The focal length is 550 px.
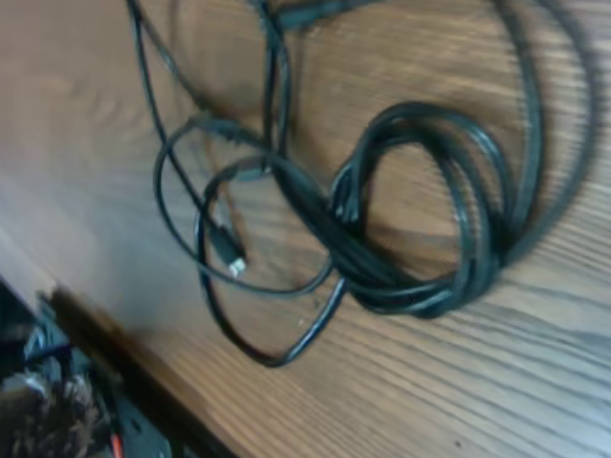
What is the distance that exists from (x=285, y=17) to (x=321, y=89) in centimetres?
4.1

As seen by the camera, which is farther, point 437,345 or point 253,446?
point 253,446

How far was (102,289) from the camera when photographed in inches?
18.92

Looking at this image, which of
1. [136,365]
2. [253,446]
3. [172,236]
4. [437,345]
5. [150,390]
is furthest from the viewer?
[136,365]

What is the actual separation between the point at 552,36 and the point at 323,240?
12.5 cm

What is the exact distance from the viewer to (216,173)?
0.327 metres

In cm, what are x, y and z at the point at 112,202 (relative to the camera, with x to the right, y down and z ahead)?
(-14.5, -2.0, 43.5)

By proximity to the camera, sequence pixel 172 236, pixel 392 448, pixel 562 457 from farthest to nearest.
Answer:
1. pixel 172 236
2. pixel 392 448
3. pixel 562 457

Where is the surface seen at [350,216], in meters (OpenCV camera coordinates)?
(0.021, -0.006, 0.248)

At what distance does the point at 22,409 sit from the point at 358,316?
19.2cm

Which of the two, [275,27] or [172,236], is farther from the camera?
[172,236]

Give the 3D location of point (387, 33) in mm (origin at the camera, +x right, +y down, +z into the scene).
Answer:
(34, -81, 222)

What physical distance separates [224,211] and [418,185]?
14.0 centimetres

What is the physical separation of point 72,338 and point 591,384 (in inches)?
16.12

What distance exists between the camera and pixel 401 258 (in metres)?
0.240

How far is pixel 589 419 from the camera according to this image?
0.621 feet

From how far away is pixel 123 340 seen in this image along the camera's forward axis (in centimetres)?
46.7

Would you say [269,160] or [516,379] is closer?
[516,379]

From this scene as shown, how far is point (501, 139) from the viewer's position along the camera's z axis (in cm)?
19.5

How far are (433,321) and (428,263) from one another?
0.025 m

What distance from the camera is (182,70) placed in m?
0.335

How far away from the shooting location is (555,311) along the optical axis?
0.628 feet

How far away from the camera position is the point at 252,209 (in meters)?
0.310
